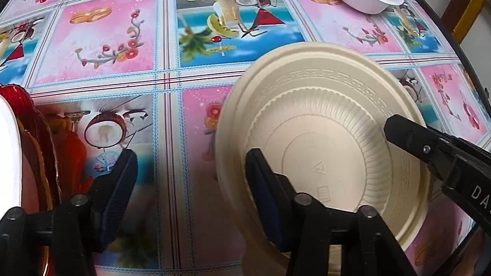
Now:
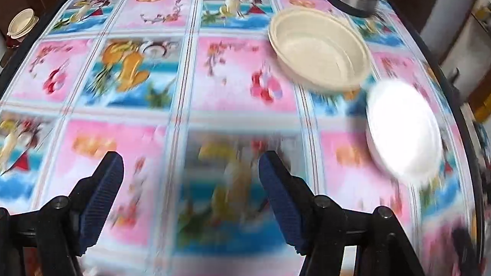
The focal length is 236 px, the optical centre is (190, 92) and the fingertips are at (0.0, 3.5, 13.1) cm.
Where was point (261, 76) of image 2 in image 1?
out of view
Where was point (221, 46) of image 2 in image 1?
out of view
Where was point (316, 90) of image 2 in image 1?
out of view
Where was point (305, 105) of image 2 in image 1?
out of view
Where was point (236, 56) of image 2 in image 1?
out of view
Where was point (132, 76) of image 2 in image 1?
out of view
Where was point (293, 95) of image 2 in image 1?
out of view
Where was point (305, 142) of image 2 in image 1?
out of view
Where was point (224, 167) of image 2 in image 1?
[212, 4]
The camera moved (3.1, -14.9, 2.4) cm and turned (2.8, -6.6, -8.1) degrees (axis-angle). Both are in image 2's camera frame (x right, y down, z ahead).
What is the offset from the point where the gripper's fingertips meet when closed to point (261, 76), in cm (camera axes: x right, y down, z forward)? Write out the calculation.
In image 1: out of view, so can't triangulate
Depth ≈ 28.0 cm
Right of the camera ≈ 8.7 cm
Down from the camera ≈ -1.9 cm
From the fingertips = (right, down, depth) - fingertips = (8.7, -1.9, 28.0) - (0.0, 3.5, 13.1) = (8.7, -5.4, 14.9) cm
Between the fingers? no
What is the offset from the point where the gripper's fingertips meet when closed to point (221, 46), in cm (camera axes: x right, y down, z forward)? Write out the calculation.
In image 1: out of view, so can't triangulate
Depth ≈ 31.7 cm
Right of the camera = (x - centre x) * depth / focal length = (221 - 190) * 31.7 / 236 = 4.2 cm
Down from the camera = (y - centre y) * depth / focal length = (46 - 92) * 31.7 / 236 = -6.2 cm
From the fingertips = (right, down, depth) - fingertips = (4.2, -6.2, 31.7) - (0.0, 3.5, 13.1) = (4.2, -9.7, 18.6) cm
Between the fingers? no
